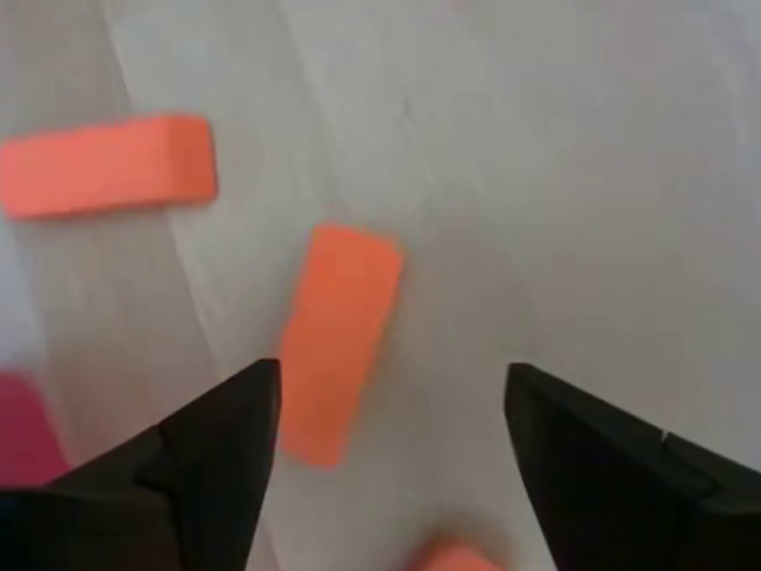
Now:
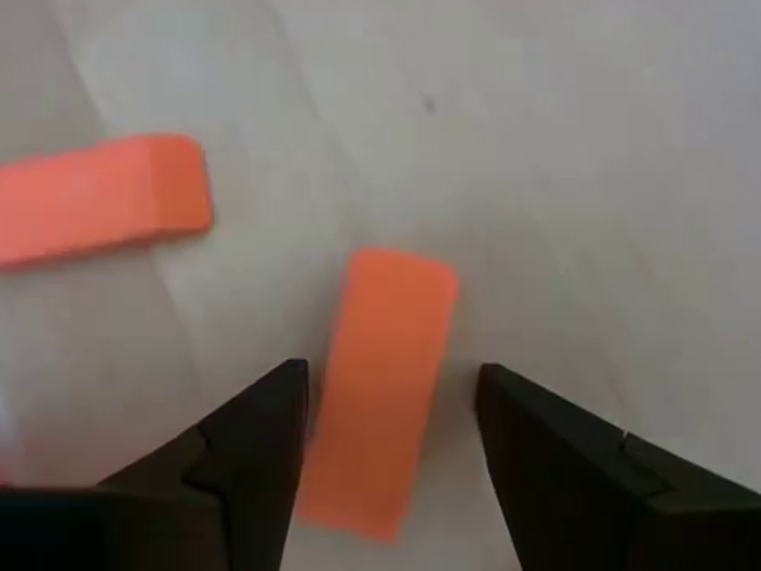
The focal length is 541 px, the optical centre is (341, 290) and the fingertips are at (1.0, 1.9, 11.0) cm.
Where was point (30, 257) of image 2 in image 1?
[66, 209]
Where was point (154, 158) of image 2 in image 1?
[170, 135]
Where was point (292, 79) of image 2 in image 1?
[292, 72]
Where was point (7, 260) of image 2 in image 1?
[48, 211]
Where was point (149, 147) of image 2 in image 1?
[166, 125]
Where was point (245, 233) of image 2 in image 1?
[242, 202]
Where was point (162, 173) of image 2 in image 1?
[176, 148]
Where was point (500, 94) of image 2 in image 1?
[469, 97]
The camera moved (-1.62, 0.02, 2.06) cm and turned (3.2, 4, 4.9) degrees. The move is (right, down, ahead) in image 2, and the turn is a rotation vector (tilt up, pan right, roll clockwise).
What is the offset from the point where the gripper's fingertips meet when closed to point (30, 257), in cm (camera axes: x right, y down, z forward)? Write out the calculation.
Match in image 1: (66, 209)
Lens distortion: small
With the camera's turn undone = (66, 209) rotated by (-3.2, -4, -4.9) degrees = (14, 263)
Parallax in x = 14 - 30 = -16 px
Pixels from centre = 14 - 341 = -327 px
Depth = (focal length · move right - pixels from centre · move ahead) / parallax = (541 · (-1.62) - (-327) · 2.06) / (-16) = (-876.42 - (-673.62)) / (-16) = -202.8 / (-16) = 12.7 cm
Right of the camera = (x - centre x) · depth / focal length = (30 - 341) · 12.7 / 541 = -7.3 cm
Down from the camera = (y - centre y) · depth / focal length = (257 - 290) · 12.7 / 541 = -0.8 cm
From the fingertips = (right, down, depth) - fingertips = (-7.3, -0.8, 12.7) - (1.0, 1.9, 11.0) = (-8.3, -2.7, 1.7) cm
Is that point where the fingertips would close? no
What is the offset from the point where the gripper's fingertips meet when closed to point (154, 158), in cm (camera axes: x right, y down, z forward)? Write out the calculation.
Match in image 1: (170, 135)
Lens distortion: small
With the camera's turn undone = (170, 135) rotated by (-3.2, -4, -4.9) degrees = (119, 181)
Parallax in x = 119 - 154 = -35 px
Pixels from centre = 119 - 341 = -222 px
Depth = (focal length · move right - pixels from centre · move ahead) / parallax = (541 · (-1.62) - (-222) · 2.06) / (-35) = (-876.42 - (-457.32)) / (-35) = -419.1 / (-35) = 12.0 cm
Right of the camera = (x - centre x) · depth / focal length = (154 - 341) · 12.0 / 541 = -4.1 cm
Down from the camera = (y - centre y) · depth / focal length = (158 - 290) · 12.0 / 541 = -2.9 cm
From the fingertips = (right, down, depth) - fingertips = (-4.1, -2.9, 12.0) - (1.0, 1.9, 11.0) = (-5.1, -4.8, 1.0) cm
Is that point where the fingertips would close? no
